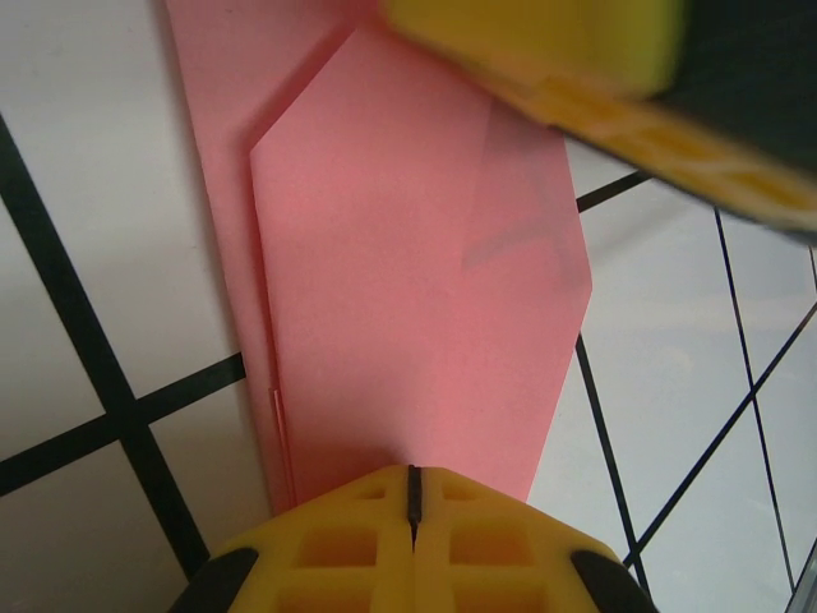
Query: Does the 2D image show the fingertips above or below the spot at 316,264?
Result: below
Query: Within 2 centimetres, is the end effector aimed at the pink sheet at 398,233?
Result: nope
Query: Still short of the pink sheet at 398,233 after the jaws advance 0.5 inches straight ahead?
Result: yep
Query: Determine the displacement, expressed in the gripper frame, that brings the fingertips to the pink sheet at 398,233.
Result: left by 0.3 centimetres, up by 4.2 centimetres, forward by 2.6 centimetres
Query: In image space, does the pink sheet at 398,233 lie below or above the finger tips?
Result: above
